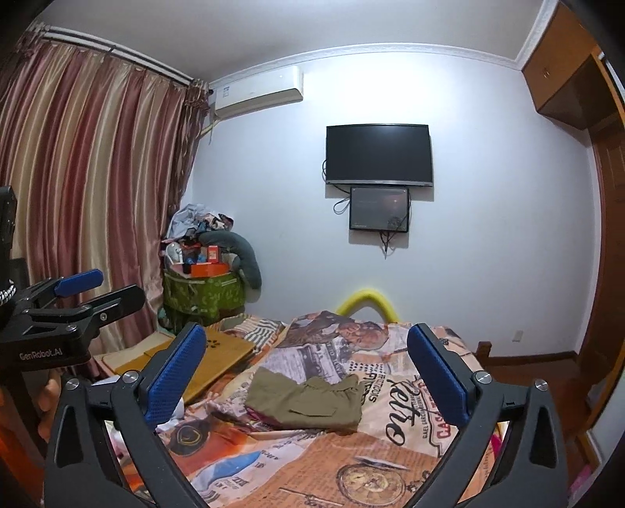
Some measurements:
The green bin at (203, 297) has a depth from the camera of 1.61 m.
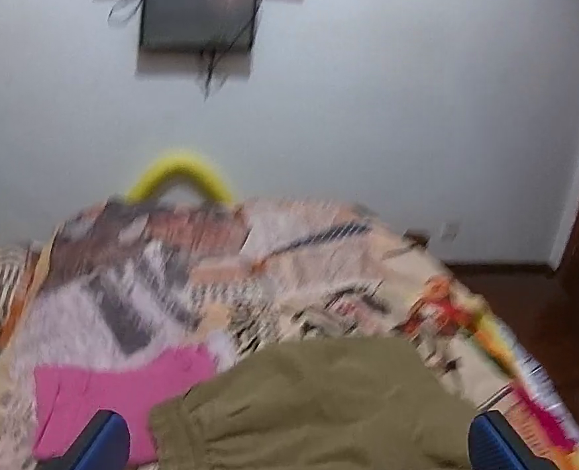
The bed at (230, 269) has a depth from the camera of 0.74 m.
